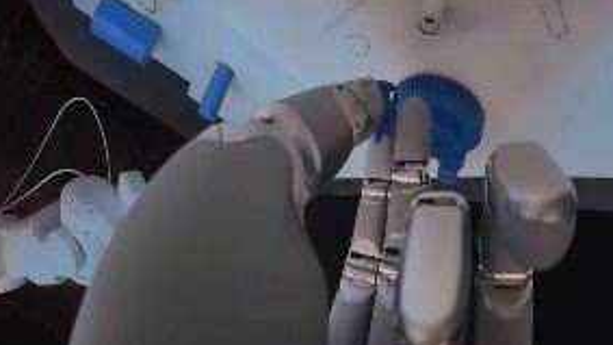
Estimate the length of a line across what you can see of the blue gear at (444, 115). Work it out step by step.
Real span ≈ 5.7 cm
Endpoints: (420, 74), (467, 155)
Apparent span = √((467 - 420)² + (155 - 74)²) = 94 px
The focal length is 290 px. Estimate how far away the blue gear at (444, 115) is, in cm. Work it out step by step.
Distance = focal length × real span / apparent span = 290 × 5.7 / 94 = 17.6 cm
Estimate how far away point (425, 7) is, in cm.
10.7
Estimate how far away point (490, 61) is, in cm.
12.4
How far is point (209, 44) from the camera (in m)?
0.229
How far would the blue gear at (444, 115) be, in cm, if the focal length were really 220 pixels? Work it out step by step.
Distance = focal length × real span / apparent span = 220 × 5.7 / 94 = 13.3 cm
